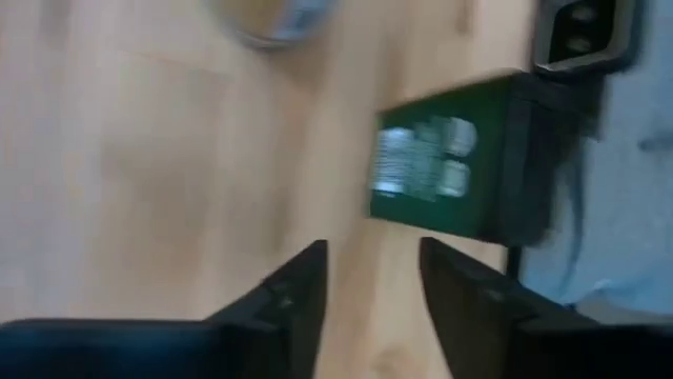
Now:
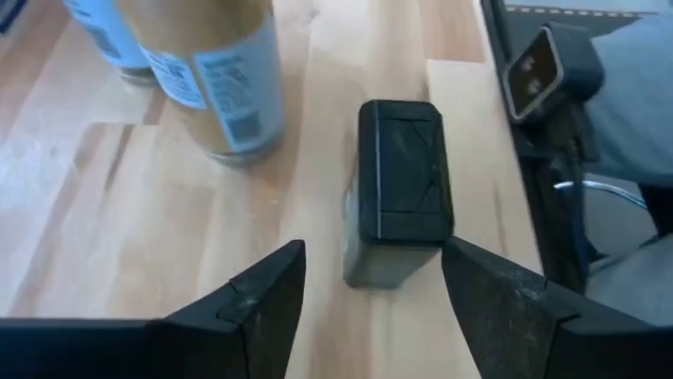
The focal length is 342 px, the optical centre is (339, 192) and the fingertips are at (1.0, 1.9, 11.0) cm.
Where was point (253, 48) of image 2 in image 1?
out of view
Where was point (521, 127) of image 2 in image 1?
[545, 77]
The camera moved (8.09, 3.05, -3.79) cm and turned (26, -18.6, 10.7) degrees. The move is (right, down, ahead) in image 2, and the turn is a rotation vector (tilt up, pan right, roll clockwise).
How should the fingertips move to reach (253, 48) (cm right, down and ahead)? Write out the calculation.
In image 1: out of view, so can't triangulate
Depth by eye ≈ 14.0 cm
Right of the camera = (x - centre x) × depth / focal length = (253 - 339) × 14.0 / 342 = -3.5 cm
Down from the camera = (y - centre y) × depth / focal length = (48 - 192) × 14.0 / 342 = -5.9 cm
Offset = (right, down, depth) - fingertips = (-3.5, -5.9, 14.0) - (1.0, 1.9, 11.0) = (-4.5, -7.8, 3.0) cm
If I closed now, would that point be between the fingertips? no
